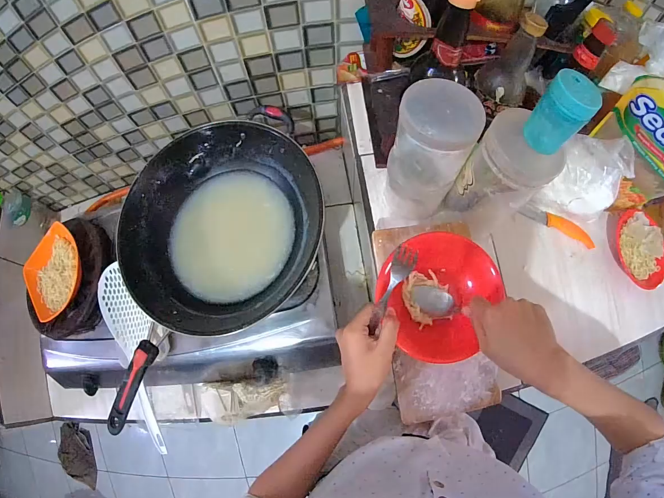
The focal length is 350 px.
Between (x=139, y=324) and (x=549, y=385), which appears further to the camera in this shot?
(x=139, y=324)

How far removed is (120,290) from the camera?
550mm

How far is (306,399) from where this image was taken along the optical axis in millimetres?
596

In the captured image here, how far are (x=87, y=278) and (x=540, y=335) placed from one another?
0.743 metres

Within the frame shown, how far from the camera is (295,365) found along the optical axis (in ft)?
1.991

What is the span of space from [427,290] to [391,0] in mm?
384

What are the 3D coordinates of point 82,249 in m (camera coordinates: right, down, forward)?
(-0.520, -0.009, 0.581)

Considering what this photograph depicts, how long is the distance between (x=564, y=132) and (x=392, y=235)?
0.247m

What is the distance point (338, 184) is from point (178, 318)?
0.423 meters

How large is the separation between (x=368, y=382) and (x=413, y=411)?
8.5 cm

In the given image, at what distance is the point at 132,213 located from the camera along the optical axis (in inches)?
20.09

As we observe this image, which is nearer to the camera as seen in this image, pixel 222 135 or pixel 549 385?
pixel 549 385

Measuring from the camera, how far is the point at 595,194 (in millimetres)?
419

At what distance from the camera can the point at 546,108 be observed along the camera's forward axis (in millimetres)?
252

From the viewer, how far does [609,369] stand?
46.95 inches

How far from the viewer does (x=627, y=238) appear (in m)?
0.444

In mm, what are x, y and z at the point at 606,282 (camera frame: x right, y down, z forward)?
(473, 51, 463)

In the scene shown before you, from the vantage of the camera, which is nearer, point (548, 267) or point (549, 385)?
point (549, 385)

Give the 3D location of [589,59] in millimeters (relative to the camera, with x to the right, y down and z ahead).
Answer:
(313, -252, 301)

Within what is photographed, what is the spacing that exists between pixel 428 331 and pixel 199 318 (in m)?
0.328

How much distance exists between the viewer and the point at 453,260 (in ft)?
1.349
